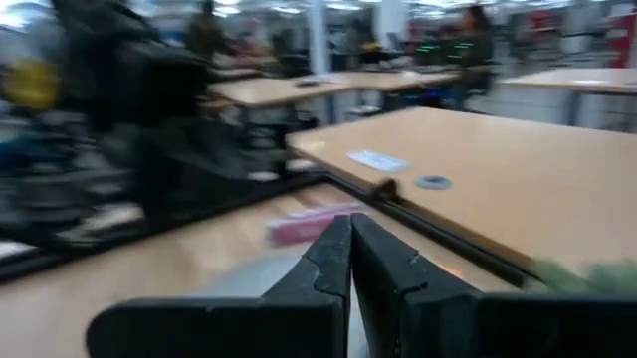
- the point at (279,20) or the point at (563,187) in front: point at (563,187)
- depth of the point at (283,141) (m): 0.28
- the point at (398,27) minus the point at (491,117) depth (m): 2.59
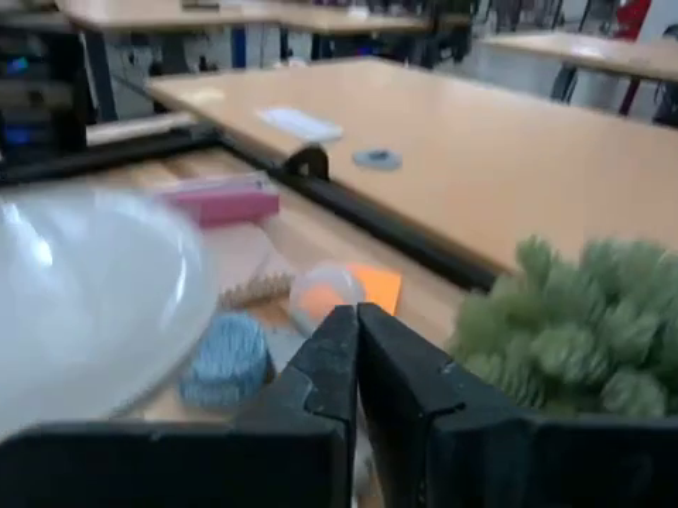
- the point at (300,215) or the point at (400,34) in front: point at (300,215)
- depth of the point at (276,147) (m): 0.69
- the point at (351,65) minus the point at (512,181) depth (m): 0.69
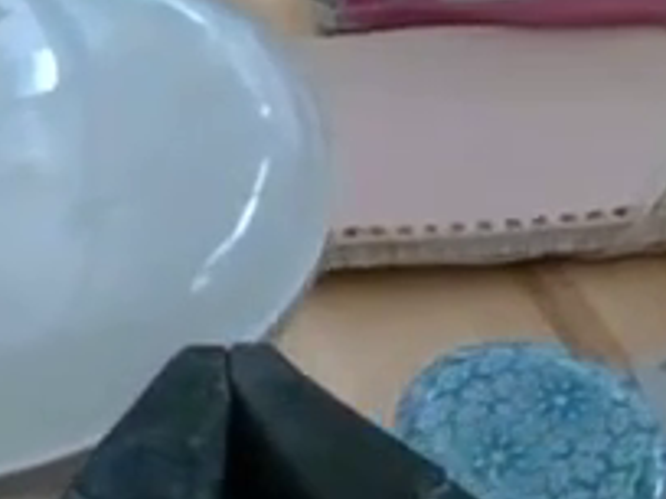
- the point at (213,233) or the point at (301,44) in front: point at (213,233)
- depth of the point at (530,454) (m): 0.25
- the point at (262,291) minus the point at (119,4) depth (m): -0.03
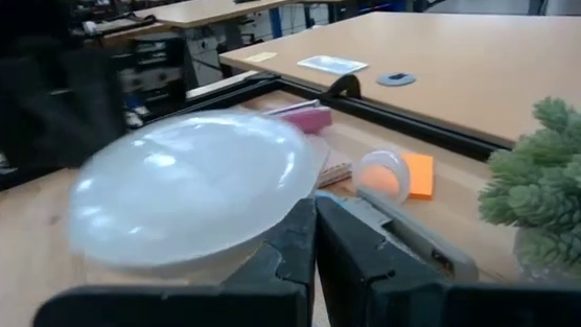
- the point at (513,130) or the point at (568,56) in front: point at (513,130)
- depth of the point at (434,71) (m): 0.68
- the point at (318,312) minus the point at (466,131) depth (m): -0.22
